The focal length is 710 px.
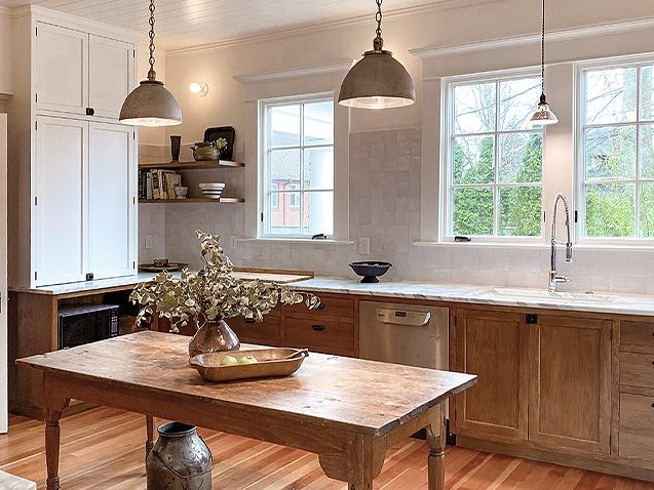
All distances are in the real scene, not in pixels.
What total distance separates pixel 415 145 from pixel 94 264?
8.12 feet

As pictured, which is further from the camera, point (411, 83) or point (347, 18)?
point (347, 18)

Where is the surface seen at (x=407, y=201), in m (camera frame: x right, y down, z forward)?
(0.56, -0.31, 4.99)

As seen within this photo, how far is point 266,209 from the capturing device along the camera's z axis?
226 inches

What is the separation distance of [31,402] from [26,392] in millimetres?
89

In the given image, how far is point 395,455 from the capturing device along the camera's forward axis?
4114mm

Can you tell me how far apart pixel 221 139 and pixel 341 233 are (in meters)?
1.28

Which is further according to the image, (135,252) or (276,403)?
(135,252)

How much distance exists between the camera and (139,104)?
304 cm

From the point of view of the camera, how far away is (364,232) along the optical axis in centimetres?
518

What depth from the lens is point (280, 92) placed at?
18.1 feet

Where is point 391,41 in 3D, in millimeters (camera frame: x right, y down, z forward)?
(455, -1439, 5023)

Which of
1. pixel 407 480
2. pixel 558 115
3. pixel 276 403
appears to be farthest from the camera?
pixel 558 115

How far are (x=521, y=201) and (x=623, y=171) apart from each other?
63 cm

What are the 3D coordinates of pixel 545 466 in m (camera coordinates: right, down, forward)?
(1.20, 1.22, 3.95)

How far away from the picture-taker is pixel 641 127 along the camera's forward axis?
14.1 ft

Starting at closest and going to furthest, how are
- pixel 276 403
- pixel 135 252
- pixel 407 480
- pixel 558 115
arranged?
pixel 276 403, pixel 407 480, pixel 558 115, pixel 135 252

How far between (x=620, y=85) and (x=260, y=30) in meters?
2.62

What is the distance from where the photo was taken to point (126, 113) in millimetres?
3068

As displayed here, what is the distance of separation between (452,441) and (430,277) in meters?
1.14

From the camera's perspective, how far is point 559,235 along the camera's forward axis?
449 cm

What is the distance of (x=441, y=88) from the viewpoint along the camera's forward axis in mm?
4849

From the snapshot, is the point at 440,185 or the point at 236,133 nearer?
the point at 440,185
